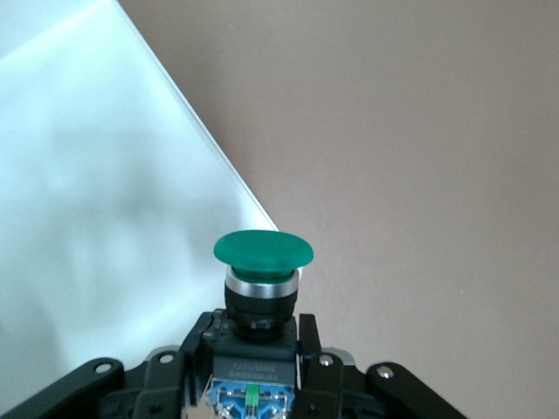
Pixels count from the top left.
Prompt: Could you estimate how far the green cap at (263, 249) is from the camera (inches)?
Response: About 5.3 in

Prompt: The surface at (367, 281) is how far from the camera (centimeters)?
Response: About 32.8 cm

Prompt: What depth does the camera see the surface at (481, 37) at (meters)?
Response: About 0.334 m

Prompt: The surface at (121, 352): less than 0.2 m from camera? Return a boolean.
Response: False

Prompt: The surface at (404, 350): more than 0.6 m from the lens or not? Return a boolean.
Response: False

